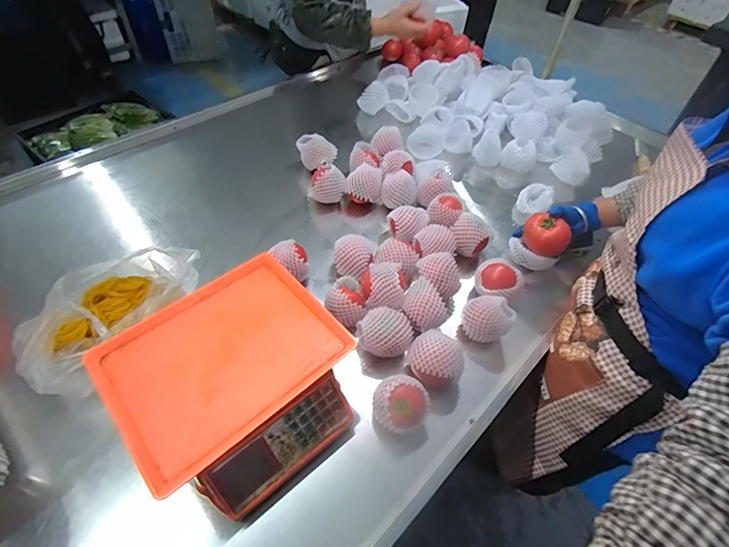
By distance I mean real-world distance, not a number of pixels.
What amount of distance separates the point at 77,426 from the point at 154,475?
0.883 feet

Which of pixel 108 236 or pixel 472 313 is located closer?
pixel 472 313

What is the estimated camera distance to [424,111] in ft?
3.747

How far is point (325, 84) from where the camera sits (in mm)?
1306

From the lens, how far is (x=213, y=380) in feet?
1.714

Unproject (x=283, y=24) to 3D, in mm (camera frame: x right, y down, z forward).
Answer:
(-276, -841, 1316)

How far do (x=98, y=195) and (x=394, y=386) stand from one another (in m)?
0.832

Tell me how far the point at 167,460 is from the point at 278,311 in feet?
0.767

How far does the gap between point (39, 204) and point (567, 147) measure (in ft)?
4.290

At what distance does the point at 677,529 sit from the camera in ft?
0.980

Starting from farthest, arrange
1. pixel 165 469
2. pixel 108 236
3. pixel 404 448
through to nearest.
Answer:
pixel 108 236 > pixel 404 448 > pixel 165 469

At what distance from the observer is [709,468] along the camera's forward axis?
0.316m

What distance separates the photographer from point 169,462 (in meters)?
0.459

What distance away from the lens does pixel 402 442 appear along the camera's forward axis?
597 mm

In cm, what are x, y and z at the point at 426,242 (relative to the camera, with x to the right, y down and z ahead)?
(12.9, -6.3, 80.2)

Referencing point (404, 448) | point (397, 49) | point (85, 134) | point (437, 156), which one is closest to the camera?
point (404, 448)

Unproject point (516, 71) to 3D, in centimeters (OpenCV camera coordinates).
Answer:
(48.2, -63.9, 123.2)

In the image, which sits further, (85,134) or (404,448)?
(85,134)

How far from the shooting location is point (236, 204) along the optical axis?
93.3 cm

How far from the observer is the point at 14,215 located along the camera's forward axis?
858 mm

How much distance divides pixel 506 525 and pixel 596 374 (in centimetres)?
89.0

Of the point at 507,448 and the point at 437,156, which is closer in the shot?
the point at 507,448

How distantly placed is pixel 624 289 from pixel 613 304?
0.106ft
